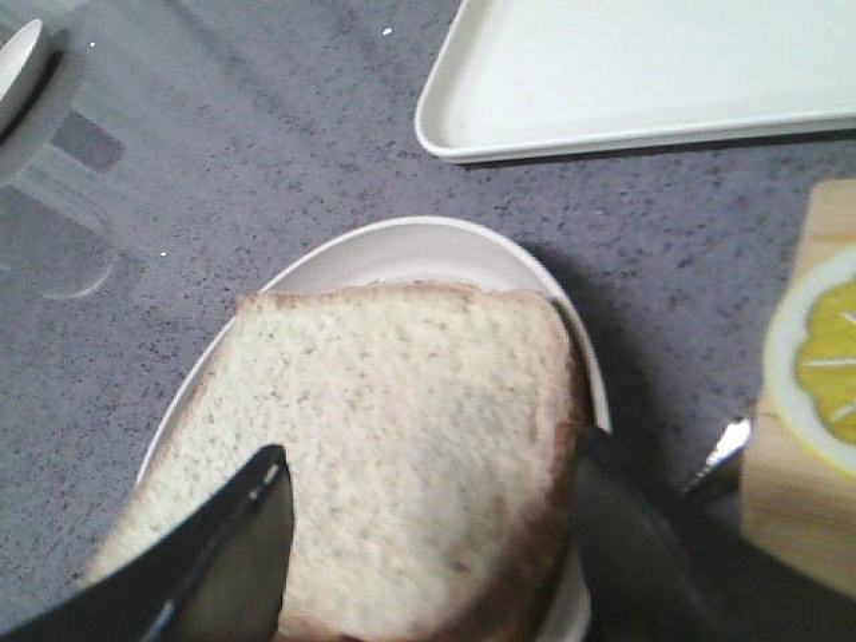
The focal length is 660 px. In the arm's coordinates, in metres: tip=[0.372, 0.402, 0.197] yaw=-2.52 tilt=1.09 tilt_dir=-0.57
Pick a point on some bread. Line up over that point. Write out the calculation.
Bread: at (415, 401)
Where the gripper would land: (545, 535)
Error right in the picture: about -0.031 m
Error up in the picture: about 0.039 m
Picture right, in the arm's axes = (cos(yaw), sin(yaw)) = (cos(-2.52), sin(-2.52)) = (-0.813, -0.582)
Picture up, in the arm's axes = (-sin(yaw), cos(yaw)) = (0.582, -0.813)
Move = error right * picture right + error up * picture up = -0.031 * (-0.813, -0.582) + 0.039 * (0.582, -0.813) = (0.048, -0.014) m
New position = tip + move = (0.372, 0.402) + (0.048, -0.014) = (0.420, 0.388) m
Distance to move = sqrt(0.048^2 + (-0.014)^2) = 0.050 m
Lined up to begin with (within 0.02 m)? 0.050 >= 0.02, so no
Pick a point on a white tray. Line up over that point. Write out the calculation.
White tray: at (532, 76)
Where the gripper would land: (545, 535)
Error right in the picture: about 0.002 m
Error up in the picture: about 0.193 m
Picture right, in the arm's axes = (cos(yaw), sin(yaw)) = (cos(-2.52), sin(-2.52)) = (-0.813, -0.582)
Picture up, in the arm's axes = (-sin(yaw), cos(yaw)) = (0.582, -0.813)
Move = error right * picture right + error up * picture up = 0.002 * (-0.813, -0.582) + 0.193 * (0.582, -0.813) = (0.111, -0.158) m
New position = tip + move = (0.372, 0.402) + (0.111, -0.158) = (0.483, 0.244) m
Distance to move = sqrt(0.111^2 + (-0.158)^2) = 0.193 m
Lined up to begin with (within 0.02 m)? 0.193 >= 0.02, so no
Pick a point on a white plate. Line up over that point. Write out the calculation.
White plate: at (411, 248)
Where the gripper would land: (545, 535)
Error right in the picture: about -0.048 m
Error up in the picture: about 0.115 m
Picture right, in the arm's axes = (cos(yaw), sin(yaw)) = (cos(-2.52), sin(-2.52)) = (-0.813, -0.582)
Picture up, in the arm's axes = (-sin(yaw), cos(yaw)) = (0.582, -0.813)
Move = error right * picture right + error up * picture up = -0.048 * (-0.813, -0.582) + 0.115 * (0.582, -0.813) = (0.106, -0.066) m
New position = tip + move = (0.372, 0.402) + (0.106, -0.066) = (0.478, 0.336) m
Distance to move = sqrt(0.106^2 + (-0.066)^2) = 0.125 m
Lined up to begin with (within 0.02 m)? 0.125 >= 0.02, so no
